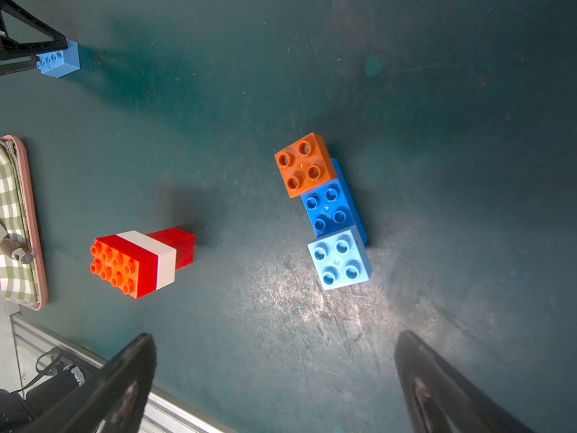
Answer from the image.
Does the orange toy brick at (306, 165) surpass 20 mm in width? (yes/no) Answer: yes
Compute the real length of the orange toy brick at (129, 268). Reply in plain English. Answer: It's 70 mm long.
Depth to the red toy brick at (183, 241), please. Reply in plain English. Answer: The depth is 261 mm.
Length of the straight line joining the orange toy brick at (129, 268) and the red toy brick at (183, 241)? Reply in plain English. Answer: Looks like 63 mm.
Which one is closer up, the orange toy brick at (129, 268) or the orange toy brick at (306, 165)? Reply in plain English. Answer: I'd say the orange toy brick at (306, 165).
